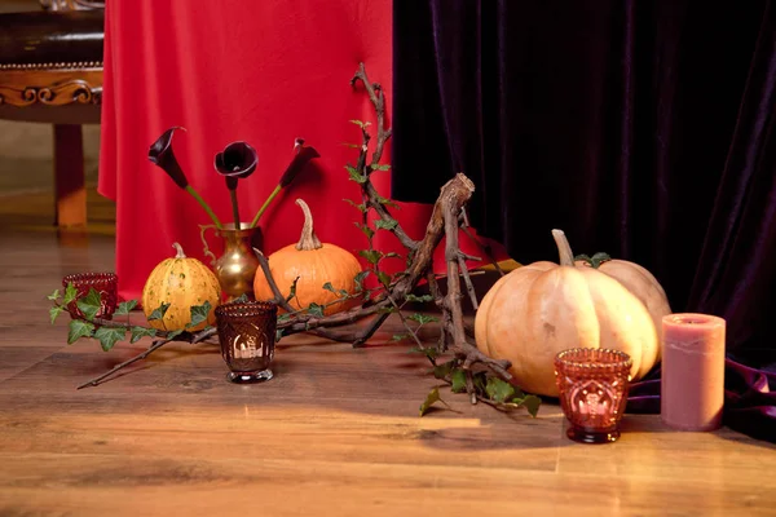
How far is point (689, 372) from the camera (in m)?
1.074
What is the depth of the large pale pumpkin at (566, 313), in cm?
116.3
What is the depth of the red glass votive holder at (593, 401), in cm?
102.9
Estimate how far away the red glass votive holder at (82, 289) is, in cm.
162.8
